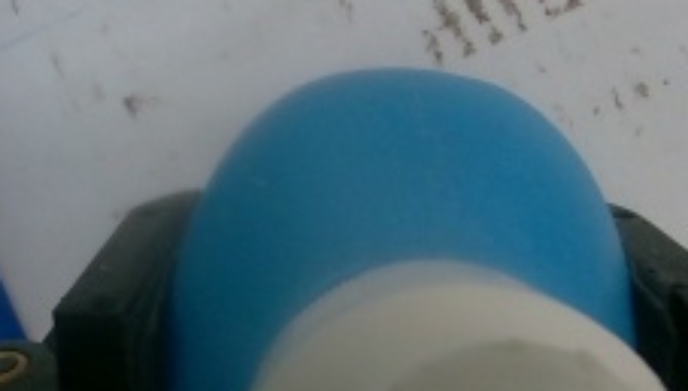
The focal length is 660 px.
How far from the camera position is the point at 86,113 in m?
0.248

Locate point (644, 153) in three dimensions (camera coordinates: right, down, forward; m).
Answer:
(0.116, -0.016, 0.260)

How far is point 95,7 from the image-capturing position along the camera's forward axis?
0.246m

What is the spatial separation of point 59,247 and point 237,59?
100 millimetres

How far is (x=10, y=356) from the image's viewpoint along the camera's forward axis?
2.69 inches

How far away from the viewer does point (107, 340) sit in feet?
0.235

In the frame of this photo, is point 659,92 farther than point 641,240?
Yes

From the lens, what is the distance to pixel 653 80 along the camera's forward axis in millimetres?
259

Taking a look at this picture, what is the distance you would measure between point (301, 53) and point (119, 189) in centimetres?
8.7

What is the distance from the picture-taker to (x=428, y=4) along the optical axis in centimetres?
25.3

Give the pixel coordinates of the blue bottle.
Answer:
[398, 286]

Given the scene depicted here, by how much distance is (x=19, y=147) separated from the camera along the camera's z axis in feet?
0.810

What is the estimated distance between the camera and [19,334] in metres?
0.246

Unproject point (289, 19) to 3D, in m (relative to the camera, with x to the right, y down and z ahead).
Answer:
(-0.021, -0.067, 0.250)

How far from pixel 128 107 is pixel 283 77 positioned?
0.198 feet

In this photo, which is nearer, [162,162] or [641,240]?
[641,240]

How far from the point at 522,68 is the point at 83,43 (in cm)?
16.9
